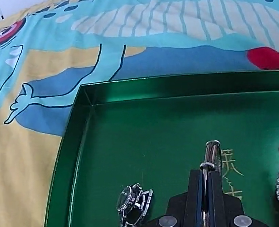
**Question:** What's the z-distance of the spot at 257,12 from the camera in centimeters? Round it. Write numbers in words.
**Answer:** thirty-seven centimetres

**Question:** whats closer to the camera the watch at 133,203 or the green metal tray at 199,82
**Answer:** the watch

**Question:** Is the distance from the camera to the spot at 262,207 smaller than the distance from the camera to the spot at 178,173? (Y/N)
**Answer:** Y

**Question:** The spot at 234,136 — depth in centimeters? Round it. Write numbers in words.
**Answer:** twenty centimetres

